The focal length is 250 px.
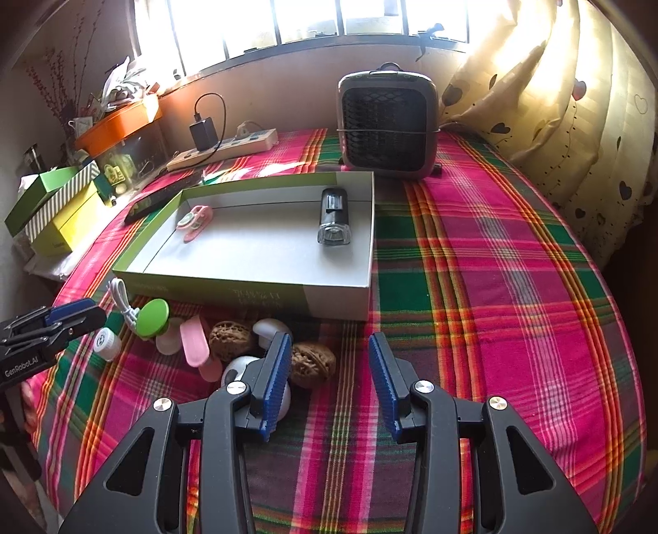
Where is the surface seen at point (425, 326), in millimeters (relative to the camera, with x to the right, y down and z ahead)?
(65, 34, 156)

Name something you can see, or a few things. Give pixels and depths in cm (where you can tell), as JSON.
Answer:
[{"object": "black flashlight", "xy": [334, 218], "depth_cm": 20.7}, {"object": "curtain", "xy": [555, 123]}, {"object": "green-topped mushroom light", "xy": [153, 318], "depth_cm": 14.8}, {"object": "white bottle cap", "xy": [106, 343]}, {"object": "pink clip", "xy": [194, 341], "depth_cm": 14.1}, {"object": "pink magnifier", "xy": [195, 222], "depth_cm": 24.9}]

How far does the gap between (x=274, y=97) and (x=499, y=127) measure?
1.643 feet

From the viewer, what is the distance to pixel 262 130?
0.500 metres

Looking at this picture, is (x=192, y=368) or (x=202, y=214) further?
(x=202, y=214)

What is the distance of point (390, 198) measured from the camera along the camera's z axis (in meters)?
0.260

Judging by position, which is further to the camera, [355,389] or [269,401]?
[355,389]

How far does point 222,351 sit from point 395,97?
0.913 feet

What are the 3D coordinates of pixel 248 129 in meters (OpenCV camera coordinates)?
(-0.168, -0.310, 0.455)

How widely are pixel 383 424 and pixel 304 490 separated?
57 mm

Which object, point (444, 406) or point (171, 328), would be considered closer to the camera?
point (444, 406)

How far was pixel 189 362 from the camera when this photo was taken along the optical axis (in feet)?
0.428

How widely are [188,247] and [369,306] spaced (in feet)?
0.656

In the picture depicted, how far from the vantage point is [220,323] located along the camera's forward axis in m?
0.148

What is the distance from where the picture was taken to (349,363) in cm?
14.6

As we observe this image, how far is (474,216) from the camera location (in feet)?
0.745

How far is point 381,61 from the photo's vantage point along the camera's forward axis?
0.378 metres

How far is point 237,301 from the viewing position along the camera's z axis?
17.2 cm
